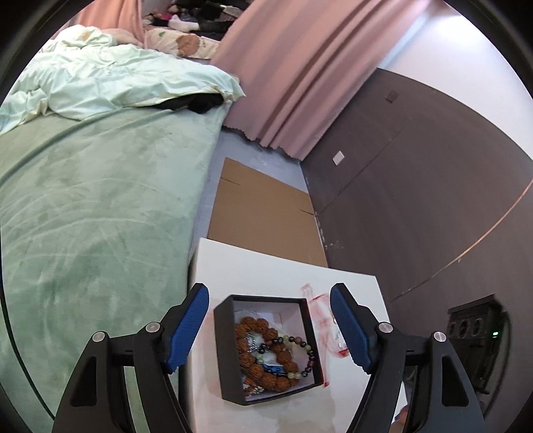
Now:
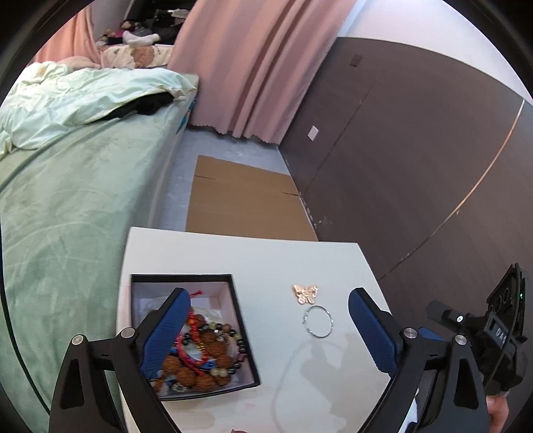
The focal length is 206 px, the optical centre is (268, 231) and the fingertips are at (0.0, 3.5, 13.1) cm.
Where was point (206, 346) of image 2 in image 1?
[277, 354]
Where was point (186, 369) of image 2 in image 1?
[269, 374]
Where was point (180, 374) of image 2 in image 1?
[266, 378]
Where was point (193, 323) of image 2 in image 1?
[269, 335]
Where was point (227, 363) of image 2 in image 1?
[295, 368]
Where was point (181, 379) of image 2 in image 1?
[267, 382]
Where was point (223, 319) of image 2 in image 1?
[288, 332]
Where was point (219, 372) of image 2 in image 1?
[295, 375]
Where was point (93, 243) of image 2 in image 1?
[159, 247]
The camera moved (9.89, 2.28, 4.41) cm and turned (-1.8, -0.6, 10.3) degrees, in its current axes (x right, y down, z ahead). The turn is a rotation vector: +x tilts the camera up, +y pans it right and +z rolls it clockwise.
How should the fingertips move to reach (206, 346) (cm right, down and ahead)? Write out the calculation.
Match in image 1: (277, 354)
Lens distortion: too large to triangulate
Depth by eye ≈ 17.3 cm
Right of the camera ≈ -6.1 cm
Down from the camera ≈ 11.3 cm
From the fingertips = (right, down, depth) − fingertips = (-6.1, 11.3, 17.3) − (0.0, 3.5, 13.1) = (-6.1, 7.8, 4.2) cm
Would closing now pinch that exact spot? no
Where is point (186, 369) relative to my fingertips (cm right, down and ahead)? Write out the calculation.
Match in image 1: (269, 374)
Lens distortion: too large to triangulate
Depth by eye ≈ 13.5 cm
Right of the camera ≈ -6.9 cm
Down from the camera ≈ 11.7 cm
From the fingertips = (right, down, depth) − fingertips = (-6.9, 11.7, 13.5) − (0.0, 3.5, 13.1) = (-6.9, 8.2, 0.4) cm
Would closing now pinch that exact spot? no
